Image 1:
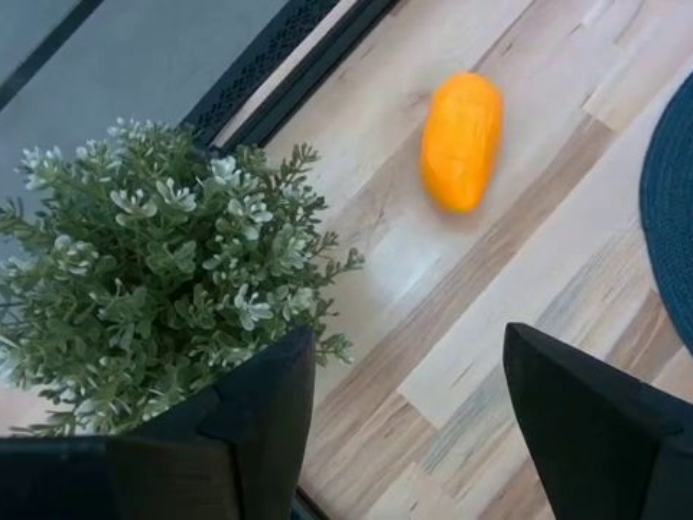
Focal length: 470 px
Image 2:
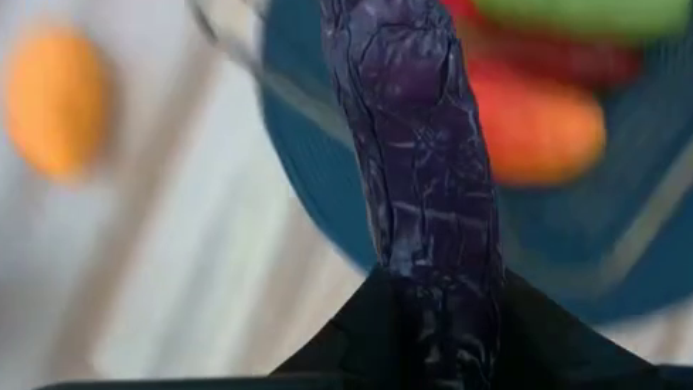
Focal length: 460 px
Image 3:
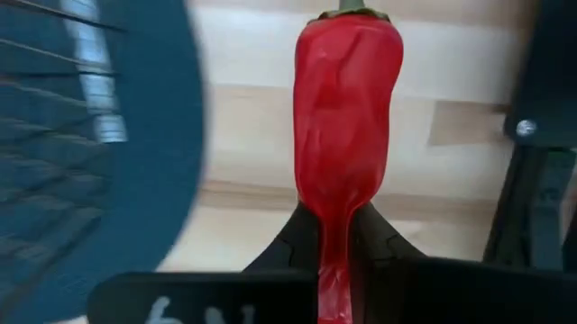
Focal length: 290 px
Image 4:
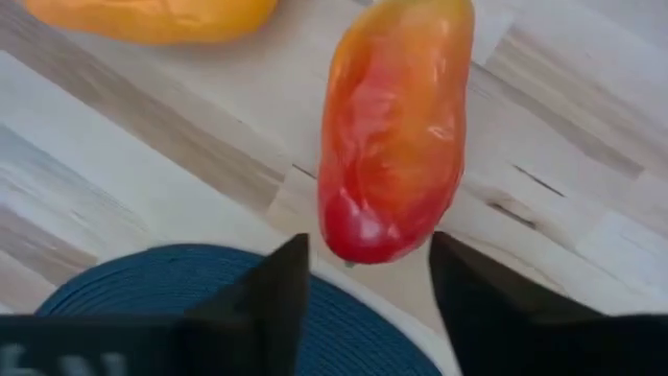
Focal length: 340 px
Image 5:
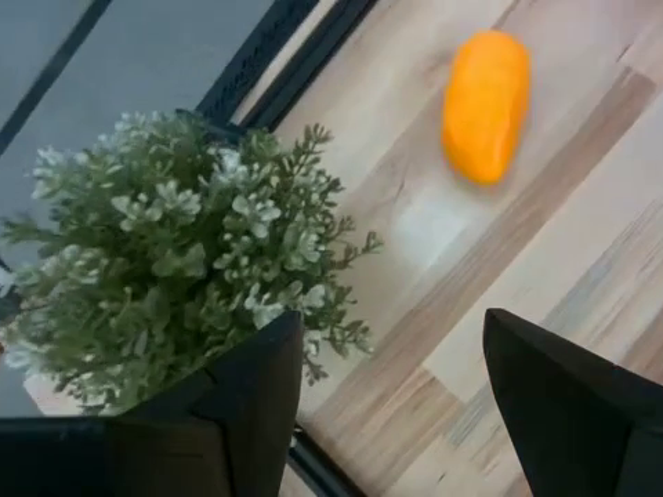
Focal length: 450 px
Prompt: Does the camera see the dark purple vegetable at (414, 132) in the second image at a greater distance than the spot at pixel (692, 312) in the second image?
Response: No

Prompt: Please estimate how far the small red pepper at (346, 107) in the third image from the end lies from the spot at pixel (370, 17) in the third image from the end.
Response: 2.6 cm

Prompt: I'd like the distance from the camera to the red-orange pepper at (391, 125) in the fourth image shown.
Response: 10.3 cm

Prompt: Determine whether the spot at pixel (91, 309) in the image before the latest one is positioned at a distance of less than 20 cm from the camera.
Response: No

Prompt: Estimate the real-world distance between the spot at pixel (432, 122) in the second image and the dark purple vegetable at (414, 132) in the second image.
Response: 0.4 cm

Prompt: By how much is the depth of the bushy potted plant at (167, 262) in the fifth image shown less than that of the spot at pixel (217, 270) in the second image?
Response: 16.2 cm

